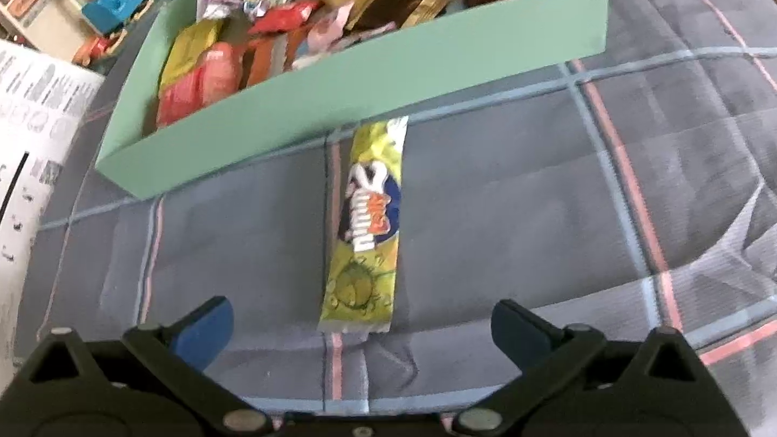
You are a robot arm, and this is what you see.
- the long yellow snack bar located at (361,279) size along longest axis: 113 mm
- width across the long yellow snack bar located at (361,279): 30 mm
- the green box located at (505,38) distance to camera: 206 mm
